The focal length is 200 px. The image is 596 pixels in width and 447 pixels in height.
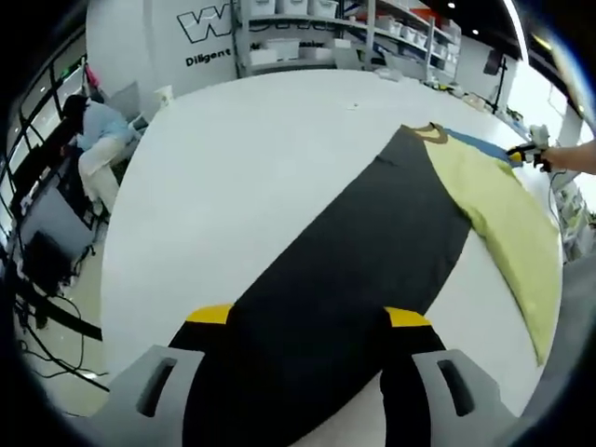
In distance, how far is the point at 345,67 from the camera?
5.307ft

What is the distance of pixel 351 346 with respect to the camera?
0.108 meters

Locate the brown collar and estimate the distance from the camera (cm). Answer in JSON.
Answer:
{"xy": [430, 132], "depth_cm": 30.6}

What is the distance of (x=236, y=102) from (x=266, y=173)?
32.7 centimetres

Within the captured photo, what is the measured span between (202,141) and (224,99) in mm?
267

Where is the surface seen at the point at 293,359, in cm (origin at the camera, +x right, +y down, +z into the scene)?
(-0.5, 8.7, 10.3)

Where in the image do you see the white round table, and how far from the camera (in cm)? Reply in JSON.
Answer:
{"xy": [242, 158], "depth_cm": 23.5}

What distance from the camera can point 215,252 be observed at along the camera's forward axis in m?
0.152

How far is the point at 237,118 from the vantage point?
32.9cm

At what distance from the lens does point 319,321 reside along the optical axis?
0.119 meters

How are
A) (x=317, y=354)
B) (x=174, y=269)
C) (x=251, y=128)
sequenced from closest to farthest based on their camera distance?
1. (x=317, y=354)
2. (x=174, y=269)
3. (x=251, y=128)

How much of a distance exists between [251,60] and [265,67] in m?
0.159

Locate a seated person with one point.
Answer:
(93,149)

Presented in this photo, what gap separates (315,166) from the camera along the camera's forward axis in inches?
8.72

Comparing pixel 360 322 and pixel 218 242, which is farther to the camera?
pixel 218 242

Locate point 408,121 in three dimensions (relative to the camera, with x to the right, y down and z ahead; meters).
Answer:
(0.227, -0.215, 0.336)

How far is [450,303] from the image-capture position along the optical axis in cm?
11.8

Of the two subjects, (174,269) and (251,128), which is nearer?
(174,269)

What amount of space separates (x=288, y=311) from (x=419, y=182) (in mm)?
203

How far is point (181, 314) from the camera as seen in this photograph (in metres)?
0.118
